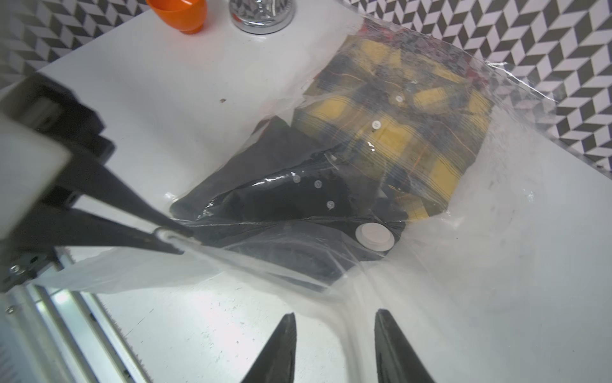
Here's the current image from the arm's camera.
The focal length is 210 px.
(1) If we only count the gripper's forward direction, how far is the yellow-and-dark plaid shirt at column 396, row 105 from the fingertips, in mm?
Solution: around 300 mm
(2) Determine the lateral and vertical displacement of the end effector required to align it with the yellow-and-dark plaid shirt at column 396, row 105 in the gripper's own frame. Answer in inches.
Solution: right by 5.1 in; up by 2.1 in
